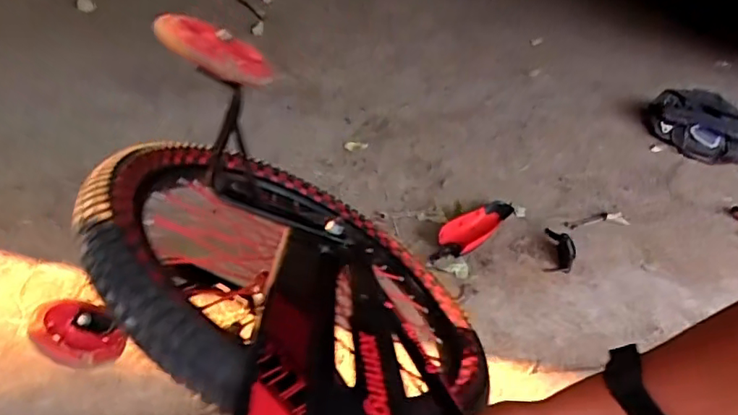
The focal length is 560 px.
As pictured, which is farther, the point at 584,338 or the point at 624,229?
the point at 624,229

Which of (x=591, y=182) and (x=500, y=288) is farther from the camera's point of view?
(x=591, y=182)

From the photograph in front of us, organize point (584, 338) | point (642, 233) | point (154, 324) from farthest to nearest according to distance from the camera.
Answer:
point (642, 233), point (584, 338), point (154, 324)

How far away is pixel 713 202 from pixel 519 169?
1.585 ft

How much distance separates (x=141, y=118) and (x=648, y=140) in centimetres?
147.7

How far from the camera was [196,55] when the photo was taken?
474 mm

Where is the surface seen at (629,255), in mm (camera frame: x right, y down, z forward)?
(590, 109, 1270)

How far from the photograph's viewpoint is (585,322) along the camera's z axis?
1.127 meters

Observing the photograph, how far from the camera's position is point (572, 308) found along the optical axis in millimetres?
1144

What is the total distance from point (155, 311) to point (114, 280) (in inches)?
1.80

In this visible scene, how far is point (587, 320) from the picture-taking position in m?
1.131

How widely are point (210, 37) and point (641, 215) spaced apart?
1.224m

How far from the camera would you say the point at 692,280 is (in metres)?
1.229

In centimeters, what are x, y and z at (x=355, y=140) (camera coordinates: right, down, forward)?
(-3.9, -19.5, 163.3)

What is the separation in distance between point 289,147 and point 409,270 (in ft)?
2.678

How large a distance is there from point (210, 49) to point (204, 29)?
0.098 feet

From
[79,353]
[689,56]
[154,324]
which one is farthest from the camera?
[689,56]

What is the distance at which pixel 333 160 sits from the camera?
4.727 feet

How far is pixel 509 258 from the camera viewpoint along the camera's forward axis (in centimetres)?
124.1

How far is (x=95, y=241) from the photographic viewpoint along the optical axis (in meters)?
0.478

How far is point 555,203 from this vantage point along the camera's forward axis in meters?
1.378

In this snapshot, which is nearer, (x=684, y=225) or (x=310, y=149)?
(x=684, y=225)

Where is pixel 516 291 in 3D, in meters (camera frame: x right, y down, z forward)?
(0.304, 0.174, 1.160)
